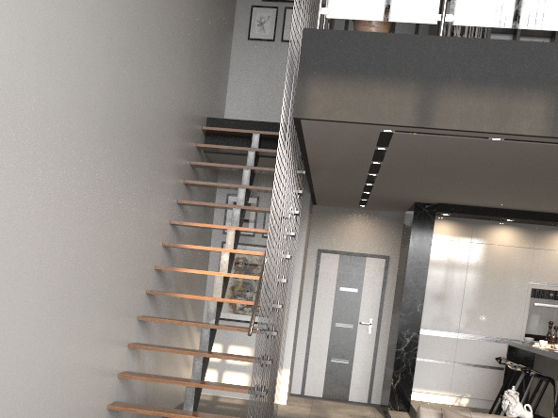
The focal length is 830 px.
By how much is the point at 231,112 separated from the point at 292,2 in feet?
4.87

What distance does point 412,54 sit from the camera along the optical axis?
5925 mm

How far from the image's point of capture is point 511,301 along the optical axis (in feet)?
34.0

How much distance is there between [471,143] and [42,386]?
3.53m

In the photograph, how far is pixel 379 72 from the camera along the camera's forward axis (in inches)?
233

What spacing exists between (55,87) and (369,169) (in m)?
4.04

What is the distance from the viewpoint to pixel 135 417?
7042 mm

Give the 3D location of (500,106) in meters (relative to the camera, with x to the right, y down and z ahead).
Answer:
(1.46, -0.65, 5.85)

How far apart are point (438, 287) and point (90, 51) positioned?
21.1ft

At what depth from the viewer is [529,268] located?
10.4 meters

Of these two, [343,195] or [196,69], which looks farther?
[343,195]

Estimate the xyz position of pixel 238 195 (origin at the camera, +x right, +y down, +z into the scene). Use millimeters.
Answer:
(-399, -128, 8325)

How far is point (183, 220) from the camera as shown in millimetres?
8529

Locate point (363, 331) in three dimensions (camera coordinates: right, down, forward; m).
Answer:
(1.17, 1.69, 11.46)

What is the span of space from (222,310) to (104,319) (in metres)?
4.67

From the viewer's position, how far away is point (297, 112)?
594cm

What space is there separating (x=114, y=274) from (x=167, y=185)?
1753mm

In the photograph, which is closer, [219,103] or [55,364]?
[55,364]

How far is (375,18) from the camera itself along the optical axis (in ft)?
19.8

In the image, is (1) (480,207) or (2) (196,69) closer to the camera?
(2) (196,69)

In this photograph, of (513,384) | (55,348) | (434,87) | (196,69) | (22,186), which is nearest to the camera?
(22,186)

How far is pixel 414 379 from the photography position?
10.3 m

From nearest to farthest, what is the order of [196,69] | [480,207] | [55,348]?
[55,348], [196,69], [480,207]
